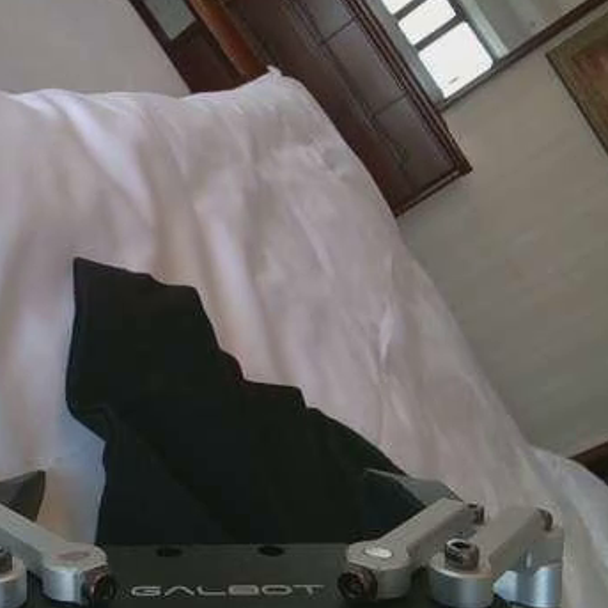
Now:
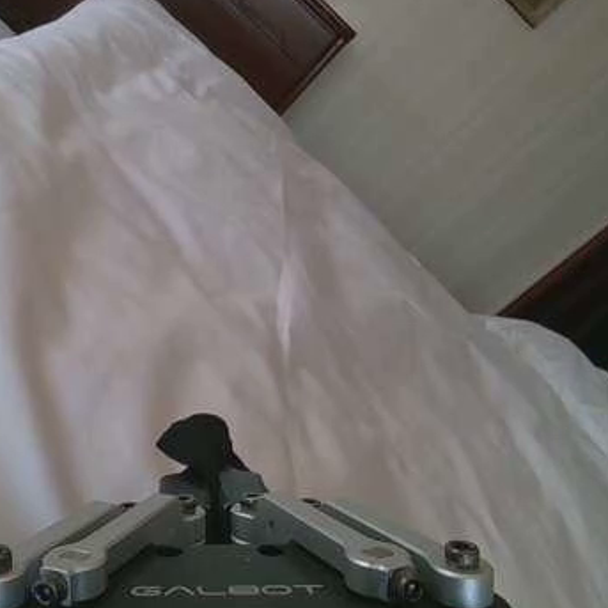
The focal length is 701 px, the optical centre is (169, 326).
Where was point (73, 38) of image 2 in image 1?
[259, 103]
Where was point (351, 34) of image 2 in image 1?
[468, 169]
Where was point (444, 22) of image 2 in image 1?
[557, 180]
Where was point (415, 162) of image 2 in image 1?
[500, 301]
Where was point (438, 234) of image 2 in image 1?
[506, 375]
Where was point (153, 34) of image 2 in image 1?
[310, 120]
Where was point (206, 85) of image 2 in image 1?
[343, 171]
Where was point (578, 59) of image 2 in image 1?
out of view
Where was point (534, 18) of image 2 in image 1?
out of view
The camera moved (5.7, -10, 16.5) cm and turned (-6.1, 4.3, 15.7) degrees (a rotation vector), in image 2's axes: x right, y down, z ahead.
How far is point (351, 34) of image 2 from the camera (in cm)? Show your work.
Same point in image 1: (468, 169)
Lens distortion: small
Corrected for the turn = (468, 169) rotated by (6.1, -4.3, -15.7) degrees = (354, 25)
Shift in y = 25 − 34 = -9 px, too small to triangulate
Depth ≈ 259.5 cm
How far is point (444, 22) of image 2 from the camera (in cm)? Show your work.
Same point in image 1: (557, 180)
Lens distortion: small
Corrected for the turn = (557, 180) rotated by (6.1, -4.3, -15.7) degrees = (441, 14)
Shift in y = 14 − 22 = -8 px, too small to triangulate
Depth ≈ 295.8 cm
